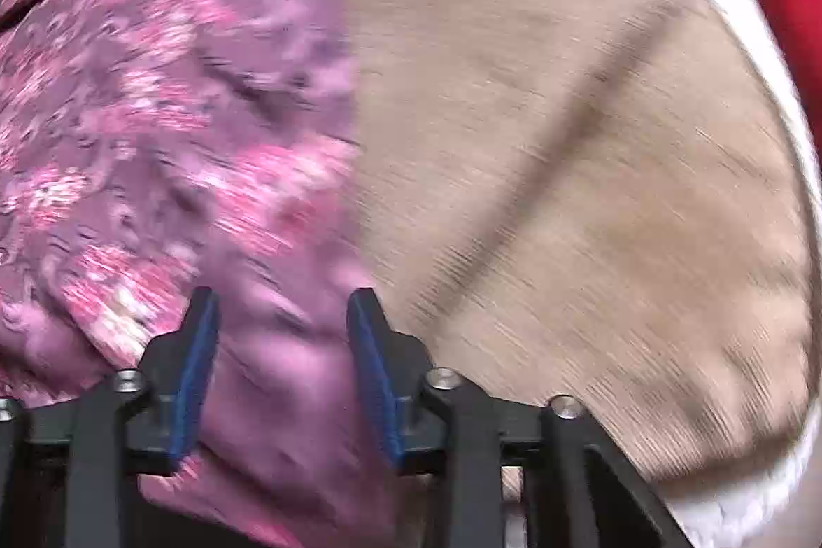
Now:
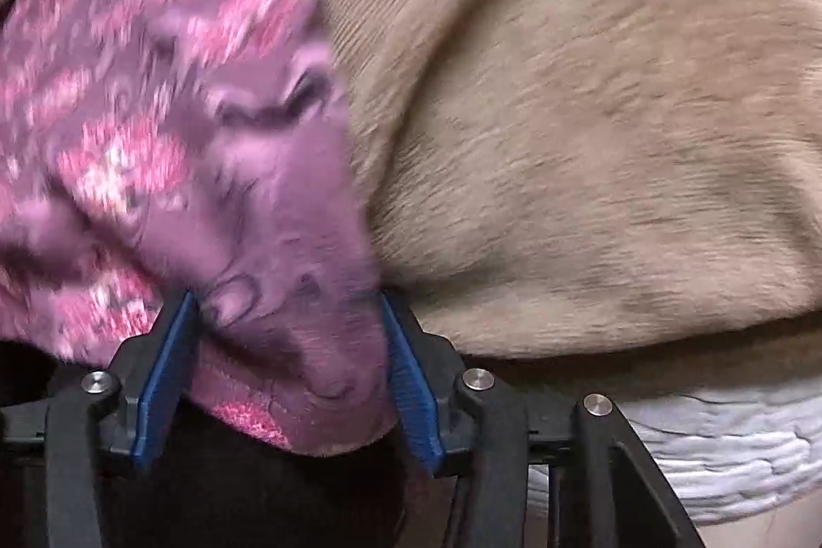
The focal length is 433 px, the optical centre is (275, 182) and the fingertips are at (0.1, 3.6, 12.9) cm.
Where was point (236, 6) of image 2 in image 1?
[258, 164]
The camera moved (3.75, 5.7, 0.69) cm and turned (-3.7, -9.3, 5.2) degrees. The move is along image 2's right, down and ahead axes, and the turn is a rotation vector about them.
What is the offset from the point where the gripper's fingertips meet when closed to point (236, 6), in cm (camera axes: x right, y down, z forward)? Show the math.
In image 1: (258, 164)
Lens distortion: too large to triangulate
Depth ≈ 16.9 cm
Right of the camera ≈ -1.6 cm
Down from the camera ≈ -7.3 cm
Offset = (right, down, depth) - fingertips = (-1.6, -7.3, 16.9) - (0.1, 3.6, 12.9) = (-1.7, -10.9, 4.0) cm
Would closing now pinch that exact spot? no
